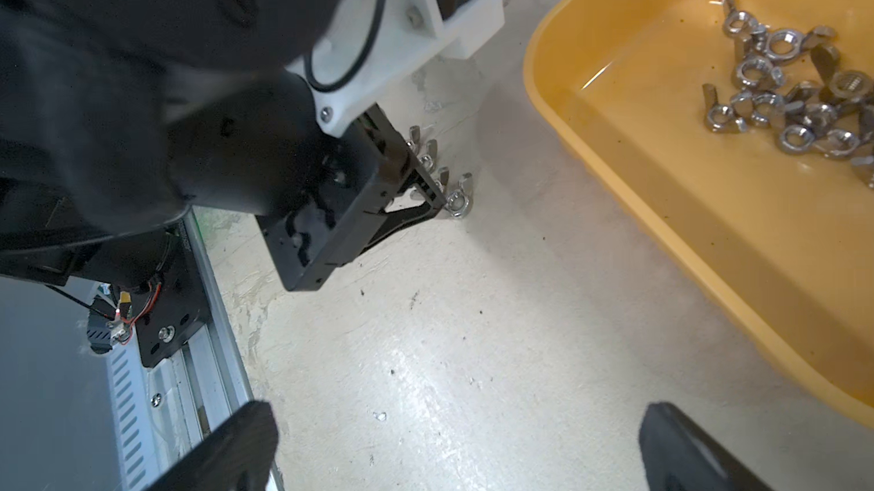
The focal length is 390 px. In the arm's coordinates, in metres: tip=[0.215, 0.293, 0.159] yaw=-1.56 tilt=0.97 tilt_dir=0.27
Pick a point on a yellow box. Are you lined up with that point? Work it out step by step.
Yellow box: pixel (844, 272)
Where the gripper would land, going straight down: (551, 421)
Offset right in the picture ≈ 0.152 m
Offset up in the picture ≈ 0.063 m
Picture right, in the arm's axes = (cos(yaw), sin(yaw)) = (cos(-1.56), sin(-1.56)) = (0.011, -1.000)
Picture up, in the arm's axes = (-sin(yaw), cos(yaw)) = (1.000, 0.011)
Move = offset right · picture right + offset up · picture up = 0.152 · (0.011, -1.000) + 0.063 · (1.000, 0.011) = (0.065, -0.151) m
Target = tip + move = (0.215, 0.293) + (0.065, -0.151) = (0.280, 0.142) m
Distance to move = √(0.065² + (-0.151)²) = 0.164 m
Lined up (within 0.02 m)? 0.164 ≥ 0.02, so no
